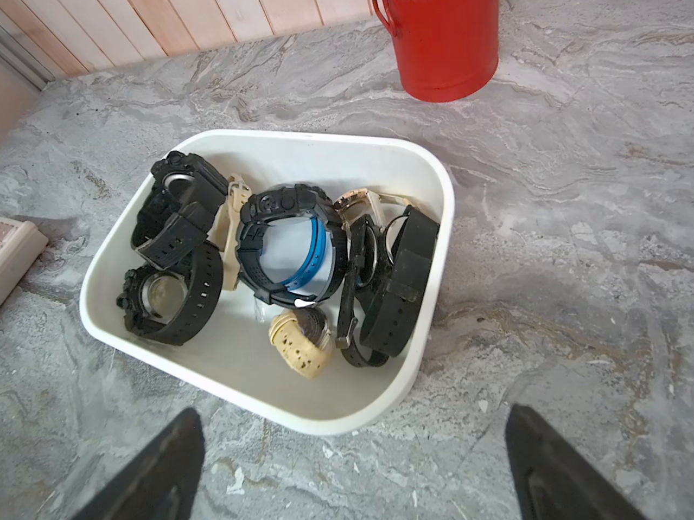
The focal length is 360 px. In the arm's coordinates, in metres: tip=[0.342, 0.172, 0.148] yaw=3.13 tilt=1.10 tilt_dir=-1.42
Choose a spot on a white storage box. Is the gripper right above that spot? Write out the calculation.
White storage box: pixel (277, 156)
Where the gripper would land: (437, 465)
Offset right in the image ≈ -0.099 m
Offset up in the image ≈ 0.198 m
Image right, in the arm's axes = (cos(yaw), sin(yaw)) = (cos(3.13), sin(3.13)) = (-1.000, 0.012)
Image up, in the arm's axes = (-sin(yaw), cos(yaw)) = (-0.012, -1.000)
Move = offset right · image right + offset up · image up = -0.099 · (-1.000, 0.012) + 0.198 · (-0.012, -1.000) = (0.097, -0.199) m
Target = tip + move = (0.342, 0.172) + (0.097, -0.199) = (0.439, -0.027) m
Distance to move = √(0.097² + (-0.199)²) = 0.221 m
Lined up (within 0.02 m)? 0.221 ≥ 0.02, so no
